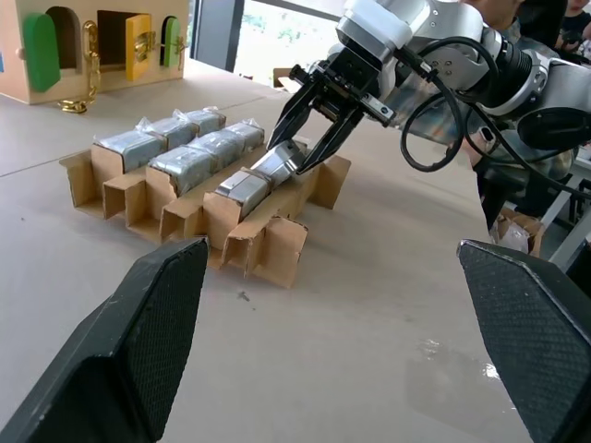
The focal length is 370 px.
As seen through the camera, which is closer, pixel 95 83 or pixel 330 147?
pixel 330 147

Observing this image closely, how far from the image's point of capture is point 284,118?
29.9 centimetres

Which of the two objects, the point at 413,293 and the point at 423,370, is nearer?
the point at 423,370

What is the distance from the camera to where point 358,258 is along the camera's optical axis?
30.2 centimetres

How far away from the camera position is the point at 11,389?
153 mm

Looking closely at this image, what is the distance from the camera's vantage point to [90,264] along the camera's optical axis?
223 millimetres

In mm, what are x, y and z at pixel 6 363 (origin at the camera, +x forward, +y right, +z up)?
(162, -132, -64)

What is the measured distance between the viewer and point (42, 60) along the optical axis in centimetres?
36.5

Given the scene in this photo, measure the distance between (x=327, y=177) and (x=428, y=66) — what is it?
0.126 metres

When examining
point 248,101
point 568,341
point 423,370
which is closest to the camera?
point 568,341

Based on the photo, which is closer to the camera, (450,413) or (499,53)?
(450,413)

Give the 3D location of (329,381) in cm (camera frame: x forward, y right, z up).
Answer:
(19.6, 1.8, -8.6)

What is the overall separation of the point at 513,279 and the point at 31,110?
1.537 ft

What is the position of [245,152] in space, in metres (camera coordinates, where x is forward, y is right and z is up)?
(0.318, -0.045, 0.062)

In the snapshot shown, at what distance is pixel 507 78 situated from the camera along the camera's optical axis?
0.343 meters

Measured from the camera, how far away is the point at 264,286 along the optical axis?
246mm

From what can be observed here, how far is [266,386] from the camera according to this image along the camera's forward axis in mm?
184

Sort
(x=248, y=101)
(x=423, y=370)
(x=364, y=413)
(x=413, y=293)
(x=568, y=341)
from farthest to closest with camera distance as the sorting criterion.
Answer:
(x=248, y=101)
(x=413, y=293)
(x=423, y=370)
(x=364, y=413)
(x=568, y=341)

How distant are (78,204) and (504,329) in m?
0.276

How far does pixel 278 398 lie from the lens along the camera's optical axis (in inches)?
7.09

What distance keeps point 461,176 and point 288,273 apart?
1.417ft

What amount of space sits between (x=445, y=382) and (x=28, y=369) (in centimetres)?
22.1

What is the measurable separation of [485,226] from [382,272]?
0.664 feet
